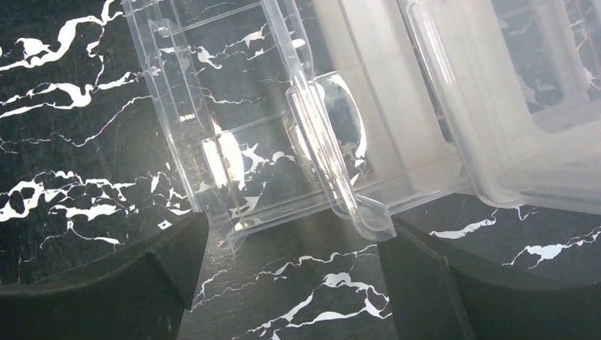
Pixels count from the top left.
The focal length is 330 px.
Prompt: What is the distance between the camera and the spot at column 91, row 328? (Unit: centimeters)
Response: Around 6 cm

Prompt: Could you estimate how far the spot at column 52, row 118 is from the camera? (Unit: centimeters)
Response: Around 24 cm

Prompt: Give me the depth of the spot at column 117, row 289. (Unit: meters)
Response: Around 0.07 m

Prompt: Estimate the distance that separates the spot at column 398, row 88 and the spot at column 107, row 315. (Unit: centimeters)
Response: Around 22 cm

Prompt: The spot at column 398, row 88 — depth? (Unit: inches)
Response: Around 9 in

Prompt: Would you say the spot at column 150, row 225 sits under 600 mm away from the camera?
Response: Yes

